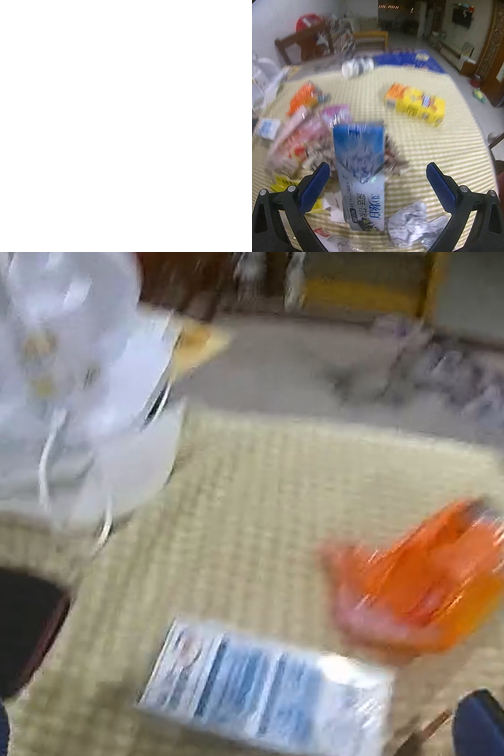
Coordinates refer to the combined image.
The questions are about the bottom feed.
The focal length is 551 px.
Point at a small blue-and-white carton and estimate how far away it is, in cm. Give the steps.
Position in the image: (268, 705)
Endpoints: (153, 664), (388, 725)
Size in the image = √((388 − 153)² + (725 − 664)²) = 243 px
True size ≈ 11.3 cm
Depth = focal length × true size ÷ size in the image = 551 × 11.3 ÷ 243 = 25.6 cm
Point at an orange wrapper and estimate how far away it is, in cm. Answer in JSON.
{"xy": [415, 581], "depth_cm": 29.0}
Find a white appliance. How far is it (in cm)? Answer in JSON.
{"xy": [59, 340], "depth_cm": 32.1}
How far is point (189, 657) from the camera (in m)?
0.254
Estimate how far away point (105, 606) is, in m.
0.306
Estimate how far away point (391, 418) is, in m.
0.458
